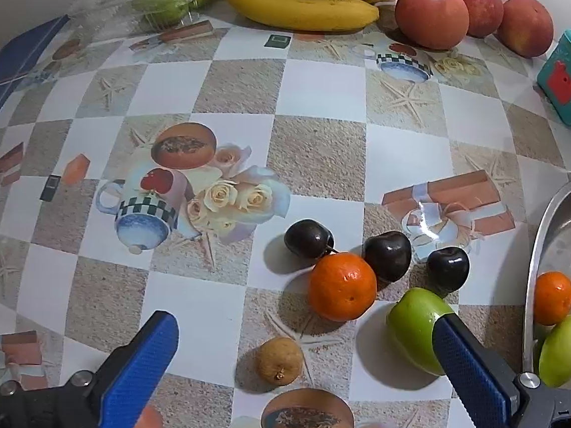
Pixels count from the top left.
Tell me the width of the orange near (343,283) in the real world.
Around 1.3in, I'd say.
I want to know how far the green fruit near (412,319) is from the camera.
5.5in or so.
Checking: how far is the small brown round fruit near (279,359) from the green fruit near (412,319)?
Approximately 2.7in.
